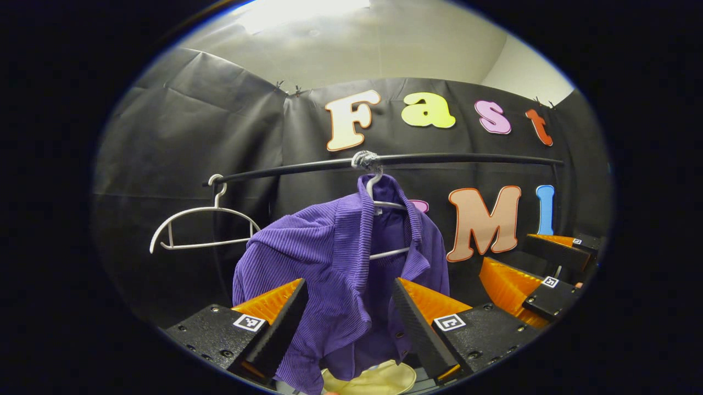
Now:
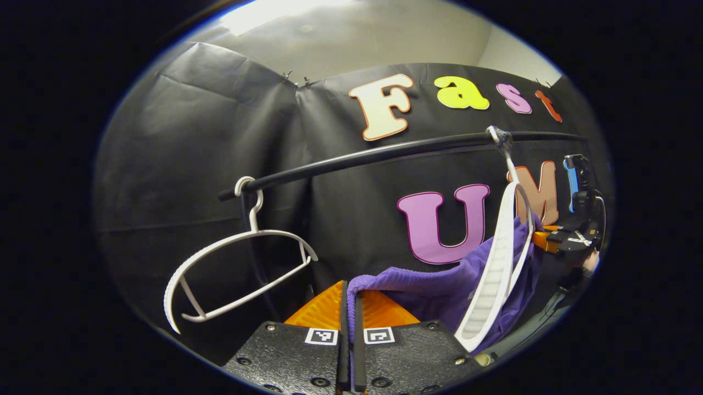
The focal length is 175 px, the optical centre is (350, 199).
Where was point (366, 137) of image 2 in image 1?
[328, 147]
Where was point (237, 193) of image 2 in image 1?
[210, 183]
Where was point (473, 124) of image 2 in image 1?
[430, 143]
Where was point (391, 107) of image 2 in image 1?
[354, 122]
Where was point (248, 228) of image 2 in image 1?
[212, 206]
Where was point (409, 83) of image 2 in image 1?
[377, 100]
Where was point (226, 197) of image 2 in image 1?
[205, 185]
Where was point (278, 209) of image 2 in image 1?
[248, 197]
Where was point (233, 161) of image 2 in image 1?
[218, 158]
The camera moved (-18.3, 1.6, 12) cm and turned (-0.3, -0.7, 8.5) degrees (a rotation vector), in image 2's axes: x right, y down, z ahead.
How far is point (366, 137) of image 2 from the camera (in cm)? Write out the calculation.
In image 1: (328, 147)
Lens distortion: too large to triangulate
Depth ≈ 61.6 cm
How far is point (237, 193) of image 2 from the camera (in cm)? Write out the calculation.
In image 1: (210, 183)
Lens distortion: too large to triangulate
Depth ≈ 21.5 cm
